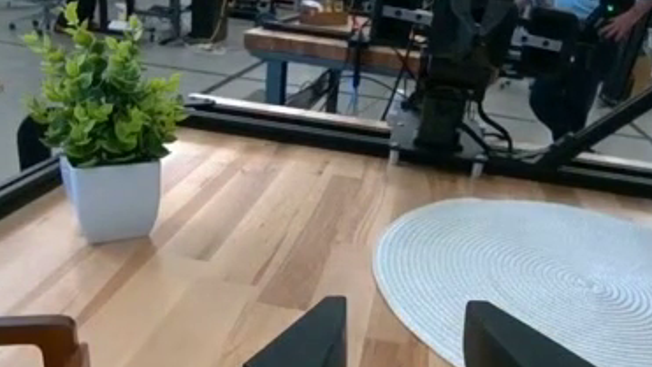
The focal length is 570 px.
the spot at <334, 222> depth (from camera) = 548 mm
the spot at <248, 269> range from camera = 454 mm
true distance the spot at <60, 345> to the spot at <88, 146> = 198 mm
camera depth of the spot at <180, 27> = 4794 mm
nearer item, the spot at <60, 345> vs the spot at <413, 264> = The spot at <60, 345>
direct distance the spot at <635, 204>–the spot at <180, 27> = 4590 mm
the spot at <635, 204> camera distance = 663 mm
